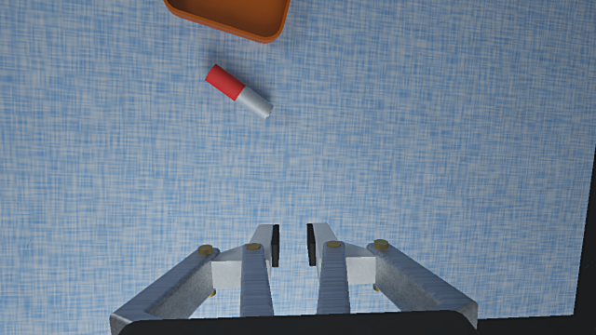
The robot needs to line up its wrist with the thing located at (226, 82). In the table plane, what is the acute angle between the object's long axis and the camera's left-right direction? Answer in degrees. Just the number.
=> 35
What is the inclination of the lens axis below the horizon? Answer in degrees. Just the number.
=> 78
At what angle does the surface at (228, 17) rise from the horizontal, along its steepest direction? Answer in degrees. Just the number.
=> 0
